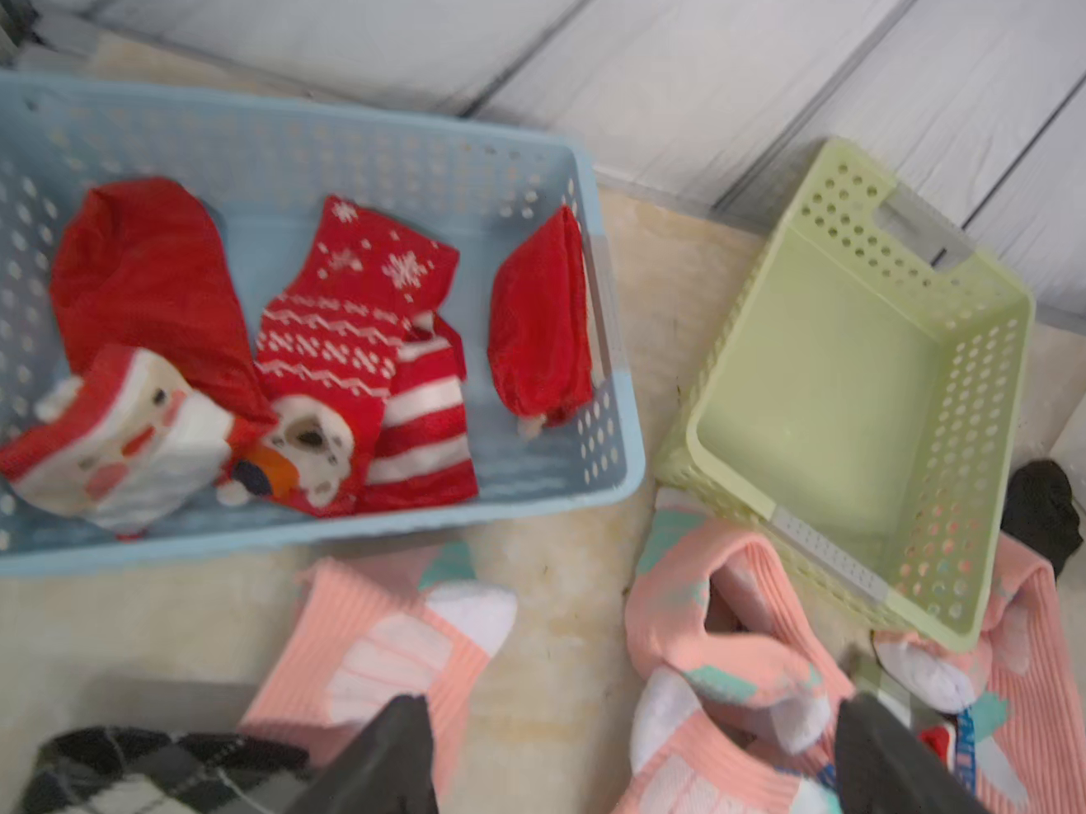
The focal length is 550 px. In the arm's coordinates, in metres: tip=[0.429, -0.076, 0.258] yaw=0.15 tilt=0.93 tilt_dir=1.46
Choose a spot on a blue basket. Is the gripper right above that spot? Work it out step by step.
Blue basket: at (18, 141)
Where the gripper would land: (479, 677)
Offset right in the picture: about -0.242 m
Offset up in the picture: about 0.221 m
Picture right, in the arm's axes = (cos(yaw), sin(yaw)) = (cos(0.15), sin(0.15)) = (0.989, 0.149)
Picture up, in the arm's axes = (-sin(yaw), cos(yaw)) = (-0.149, 0.989)
Move = offset right * picture right + offset up * picture up = -0.242 * (0.989, 0.149) + 0.221 * (-0.149, 0.989) = (-0.272, 0.183) m
Target = tip + move = (0.429, -0.076) + (-0.272, 0.183) = (0.157, 0.107) m
Length of the move = sqrt((-0.272)^2 + 0.183^2) = 0.328 m
Lined up (within 0.02 m)? 0.328 >= 0.02, so no
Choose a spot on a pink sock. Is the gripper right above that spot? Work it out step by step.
Pink sock: at (409, 628)
Where the gripper would land: (479, 677)
Offset right in the picture: about -0.035 m
Offset up in the picture: about 0.020 m
Picture right, in the arm's axes = (cos(yaw), sin(yaw)) = (cos(0.15), sin(0.15)) = (0.989, 0.149)
Picture up, in the arm's axes = (-sin(yaw), cos(yaw)) = (-0.149, 0.989)
Move = offset right * picture right + offset up * picture up = -0.035 * (0.989, 0.149) + 0.020 * (-0.149, 0.989) = (-0.038, 0.015) m
Target = tip + move = (0.429, -0.076) + (-0.038, 0.015) = (0.391, -0.061) m
Length of the move = sqrt((-0.038)^2 + 0.015^2) = 0.041 m
Lined up (within 0.02 m)? 0.041 >= 0.02, so no
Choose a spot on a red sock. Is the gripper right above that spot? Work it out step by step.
Red sock: at (376, 275)
Where the gripper would land: (479, 677)
Offset right in the picture: about -0.079 m
Offset up in the picture: about 0.199 m
Picture right, in the arm's axes = (cos(yaw), sin(yaw)) = (cos(0.15), sin(0.15)) = (0.989, 0.149)
Picture up, in the arm's axes = (-sin(yaw), cos(yaw)) = (-0.149, 0.989)
Move = offset right * picture right + offset up * picture up = -0.079 * (0.989, 0.149) + 0.199 * (-0.149, 0.989) = (-0.108, 0.185) m
Target = tip + move = (0.429, -0.076) + (-0.108, 0.185) = (0.321, 0.109) m
Length of the move = sqrt((-0.108)^2 + 0.185^2) = 0.214 m
Lined up (within 0.02 m)? 0.214 >= 0.02, so no
